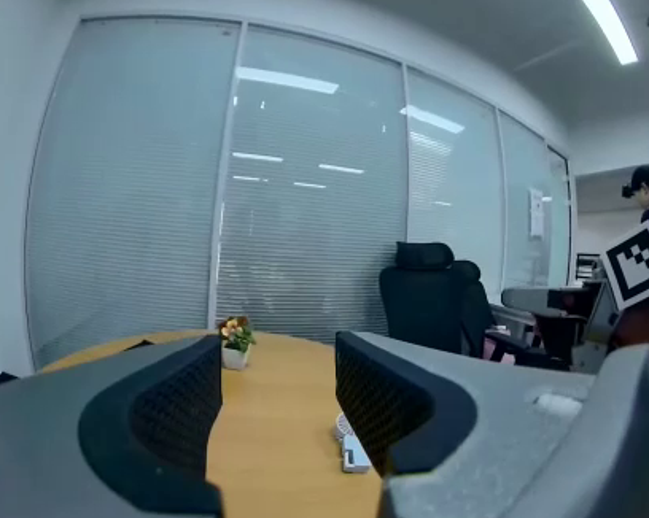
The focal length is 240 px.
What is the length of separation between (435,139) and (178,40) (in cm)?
176.9

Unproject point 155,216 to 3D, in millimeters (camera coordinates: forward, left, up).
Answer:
(961, 806, 177)

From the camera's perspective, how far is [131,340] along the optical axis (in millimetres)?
645

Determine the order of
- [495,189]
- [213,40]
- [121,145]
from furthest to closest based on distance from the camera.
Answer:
1. [495,189]
2. [213,40]
3. [121,145]

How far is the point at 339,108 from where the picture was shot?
122.8cm

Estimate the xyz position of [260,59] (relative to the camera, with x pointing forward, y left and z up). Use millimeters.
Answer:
(1022, 332, 1115)

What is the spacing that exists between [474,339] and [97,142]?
2330mm

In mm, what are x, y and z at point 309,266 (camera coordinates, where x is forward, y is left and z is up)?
(1271, 78, -39)

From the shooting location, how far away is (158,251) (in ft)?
3.244

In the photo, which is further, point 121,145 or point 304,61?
point 304,61

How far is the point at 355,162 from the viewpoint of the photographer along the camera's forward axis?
1299 mm

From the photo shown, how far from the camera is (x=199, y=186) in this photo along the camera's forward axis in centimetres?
101.9

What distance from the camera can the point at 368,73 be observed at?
127.3 cm

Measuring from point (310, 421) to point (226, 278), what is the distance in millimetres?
813

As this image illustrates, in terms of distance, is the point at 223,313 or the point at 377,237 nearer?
the point at 223,313

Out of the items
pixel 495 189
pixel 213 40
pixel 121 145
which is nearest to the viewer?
pixel 121 145

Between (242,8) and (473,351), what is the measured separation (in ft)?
8.166

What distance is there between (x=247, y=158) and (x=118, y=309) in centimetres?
102.0

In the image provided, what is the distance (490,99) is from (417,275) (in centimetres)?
186.1

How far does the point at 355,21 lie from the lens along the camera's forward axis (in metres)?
1.190

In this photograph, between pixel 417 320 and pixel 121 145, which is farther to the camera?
pixel 417 320

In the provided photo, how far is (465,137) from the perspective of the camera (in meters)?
1.620

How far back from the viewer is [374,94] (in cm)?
130.2
